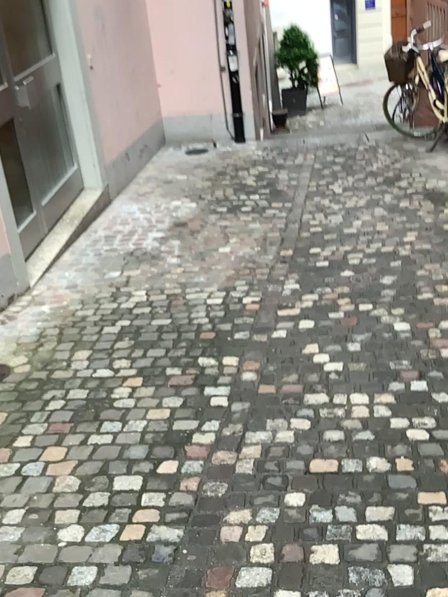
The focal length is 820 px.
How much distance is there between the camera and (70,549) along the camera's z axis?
2514mm

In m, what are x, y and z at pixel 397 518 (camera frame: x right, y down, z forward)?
(0.54, 0.68, 2.54)

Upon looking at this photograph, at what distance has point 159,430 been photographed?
3.22 metres

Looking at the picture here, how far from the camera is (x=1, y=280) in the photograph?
4.66 meters

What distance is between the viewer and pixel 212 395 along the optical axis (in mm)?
3478

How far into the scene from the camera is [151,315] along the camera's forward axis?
4439 millimetres

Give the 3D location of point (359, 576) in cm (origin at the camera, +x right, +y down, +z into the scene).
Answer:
(38, 77, 230)

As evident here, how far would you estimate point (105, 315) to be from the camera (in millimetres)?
4498

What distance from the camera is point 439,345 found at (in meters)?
3.74

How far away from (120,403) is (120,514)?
84 cm

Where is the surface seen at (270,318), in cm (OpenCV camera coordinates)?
(24, 11, 425)

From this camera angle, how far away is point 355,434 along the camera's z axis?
3075mm

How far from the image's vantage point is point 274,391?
346 cm
